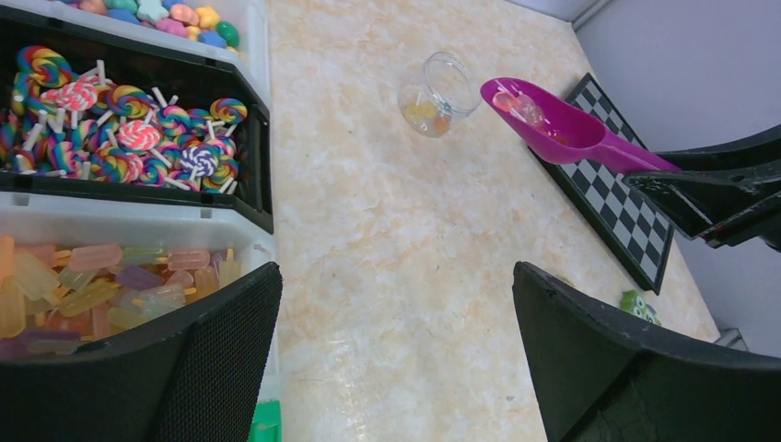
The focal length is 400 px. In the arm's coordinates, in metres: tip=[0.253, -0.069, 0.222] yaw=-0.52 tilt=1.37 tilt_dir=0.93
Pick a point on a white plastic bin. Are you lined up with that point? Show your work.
White plastic bin: pixel (66, 221)
Spot straight below the gripper: (266, 351)
Gap right in the picture ~ -0.135 m
Gap up in the picture ~ 0.049 m
Picture right, in the arm's axes = (cos(yaw), sin(yaw)) = (cos(-0.52), sin(-0.52)) = (0.868, -0.497)
Picture up, in the arm's axes = (-sin(yaw), cos(yaw)) = (0.497, 0.868)
Move = gap right * picture right + gap up * picture up = -0.135 * (0.868, -0.497) + 0.049 * (0.497, 0.868) = (-0.093, 0.110) m
Target = tip + move = (0.253, -0.069) + (-0.093, 0.110) = (0.160, 0.041) m
Distance to move = sqrt((-0.093)**2 + 0.110**2) = 0.144 m
Lined up (within 0.02 m)? 0.144 >= 0.02, so no
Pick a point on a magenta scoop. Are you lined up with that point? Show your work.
Magenta scoop: pixel (567, 137)
Spot straight below the gripper: (266, 351)
Gap right in the picture ~ 0.220 m
Gap up in the picture ~ 0.192 m
Picture right, in the arm's axes = (cos(yaw), sin(yaw)) = (cos(-0.52), sin(-0.52)) = (0.868, -0.497)
Picture up, in the arm's axes = (-sin(yaw), cos(yaw)) = (0.497, 0.868)
Move = gap right * picture right + gap up * picture up = 0.220 * (0.868, -0.497) + 0.192 * (0.497, 0.868) = (0.286, 0.057) m
Target = tip + move = (0.253, -0.069) + (0.286, 0.057) = (0.539, -0.012) m
Distance to move = sqrt(0.286**2 + 0.057**2) = 0.292 m
Lined up (within 0.02 m)? 0.292 >= 0.02, so no
